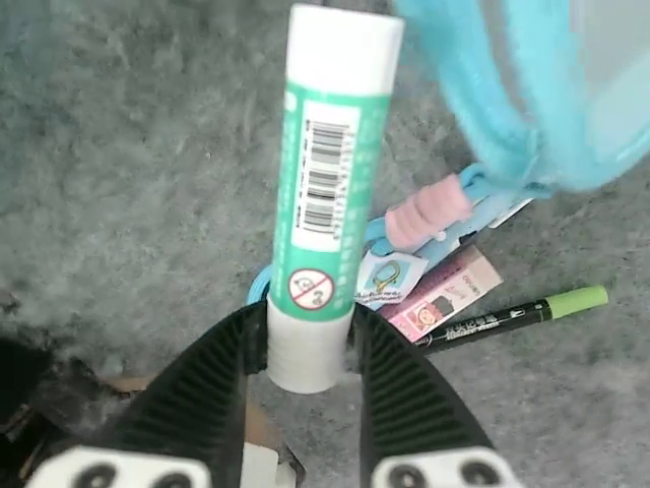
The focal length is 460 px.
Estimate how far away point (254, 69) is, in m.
0.174
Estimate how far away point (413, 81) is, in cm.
17.5
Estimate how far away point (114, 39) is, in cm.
17.0
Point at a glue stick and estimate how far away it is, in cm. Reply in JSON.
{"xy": [331, 172], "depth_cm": 9.4}
